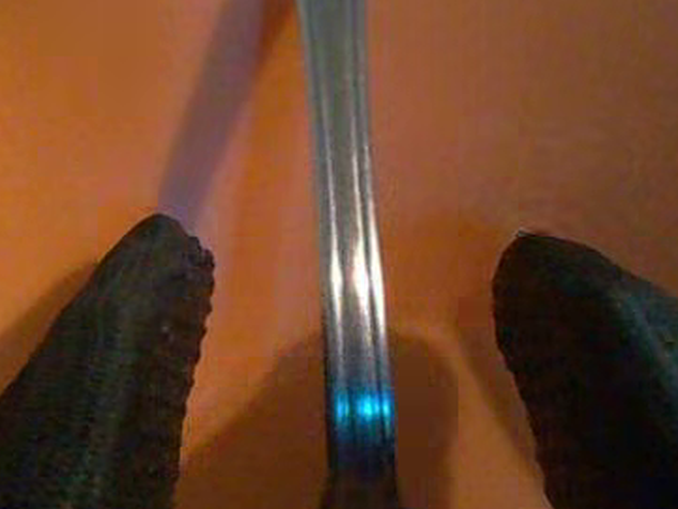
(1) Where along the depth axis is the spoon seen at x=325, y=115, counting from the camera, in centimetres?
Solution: Close to 9.9 centimetres.
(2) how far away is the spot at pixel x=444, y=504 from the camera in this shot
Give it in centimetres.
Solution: Roughly 10.8 centimetres.
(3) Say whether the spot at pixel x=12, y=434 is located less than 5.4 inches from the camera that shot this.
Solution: Yes.
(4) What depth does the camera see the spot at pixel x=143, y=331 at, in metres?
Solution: Around 0.077 metres.
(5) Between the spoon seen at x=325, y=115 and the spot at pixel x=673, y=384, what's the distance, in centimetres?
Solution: Best guess: 5.2 centimetres.
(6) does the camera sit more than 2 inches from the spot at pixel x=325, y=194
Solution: Yes.
